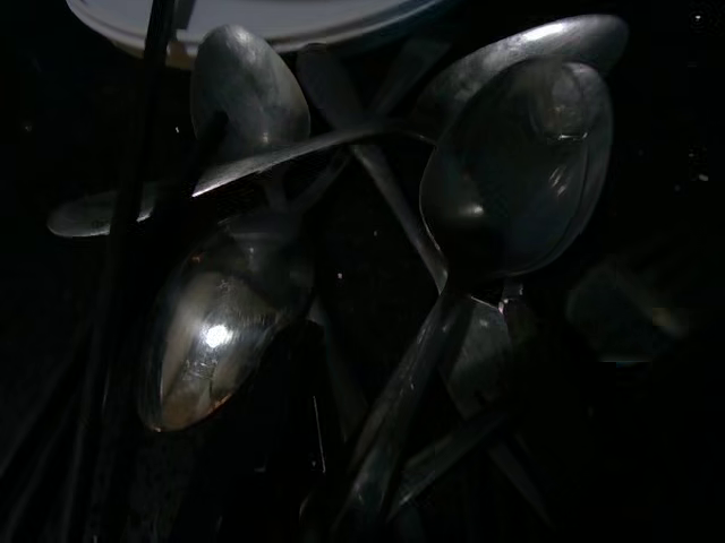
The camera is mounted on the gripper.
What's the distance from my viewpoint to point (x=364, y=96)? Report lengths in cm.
Around 13.6cm
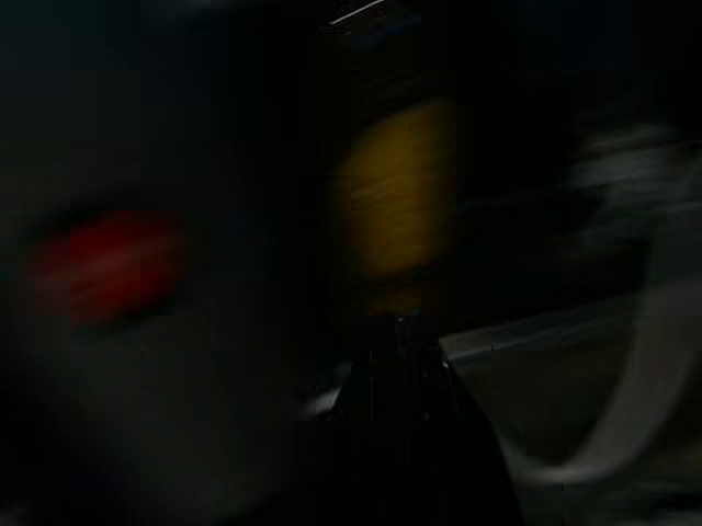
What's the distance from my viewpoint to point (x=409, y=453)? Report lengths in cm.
Around 6.7cm
